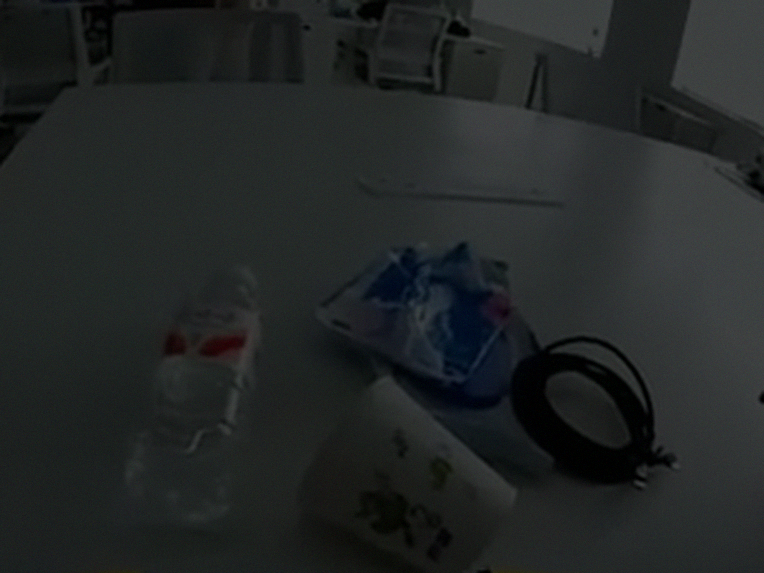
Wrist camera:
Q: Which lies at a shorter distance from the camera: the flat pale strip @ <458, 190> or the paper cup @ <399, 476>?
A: the paper cup
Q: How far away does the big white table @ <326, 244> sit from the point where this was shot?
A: 0.476 metres
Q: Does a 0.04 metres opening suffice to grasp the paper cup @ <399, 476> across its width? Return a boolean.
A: false
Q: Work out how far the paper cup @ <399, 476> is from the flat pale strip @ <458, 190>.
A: 0.502 metres
